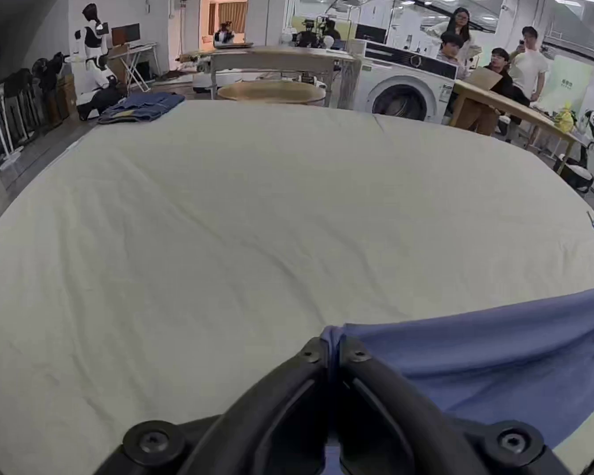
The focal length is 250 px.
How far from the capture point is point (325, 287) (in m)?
0.291

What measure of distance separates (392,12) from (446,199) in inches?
320.56

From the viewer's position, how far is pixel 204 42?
180.18 inches

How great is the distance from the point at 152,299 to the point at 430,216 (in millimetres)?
446

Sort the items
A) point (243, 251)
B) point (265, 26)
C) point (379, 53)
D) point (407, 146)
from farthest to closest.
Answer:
1. point (265, 26)
2. point (379, 53)
3. point (407, 146)
4. point (243, 251)

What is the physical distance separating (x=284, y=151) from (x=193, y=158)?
7.75 inches

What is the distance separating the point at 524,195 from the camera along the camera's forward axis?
51.9 centimetres

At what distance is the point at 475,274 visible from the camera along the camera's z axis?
310 mm

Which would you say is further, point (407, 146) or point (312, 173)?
point (407, 146)

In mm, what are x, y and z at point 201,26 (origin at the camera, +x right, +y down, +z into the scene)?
(-2416, -4832, 4283)

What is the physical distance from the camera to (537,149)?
2.956 metres

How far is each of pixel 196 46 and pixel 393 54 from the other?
567.2cm

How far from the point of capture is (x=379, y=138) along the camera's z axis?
26.05 inches

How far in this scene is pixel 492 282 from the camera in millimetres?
299

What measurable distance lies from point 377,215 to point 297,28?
7643mm

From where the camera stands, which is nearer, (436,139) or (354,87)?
(436,139)

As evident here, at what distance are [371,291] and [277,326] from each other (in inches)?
4.67

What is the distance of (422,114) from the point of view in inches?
50.70

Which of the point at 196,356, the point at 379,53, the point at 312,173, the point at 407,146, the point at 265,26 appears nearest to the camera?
the point at 196,356

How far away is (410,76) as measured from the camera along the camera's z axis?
1.108 m

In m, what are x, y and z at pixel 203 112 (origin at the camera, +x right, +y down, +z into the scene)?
(-0.314, -0.396, 0.723)

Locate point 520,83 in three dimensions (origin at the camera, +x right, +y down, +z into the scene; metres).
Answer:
(2.610, -1.854, 1.800)

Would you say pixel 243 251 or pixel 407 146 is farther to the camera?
pixel 407 146
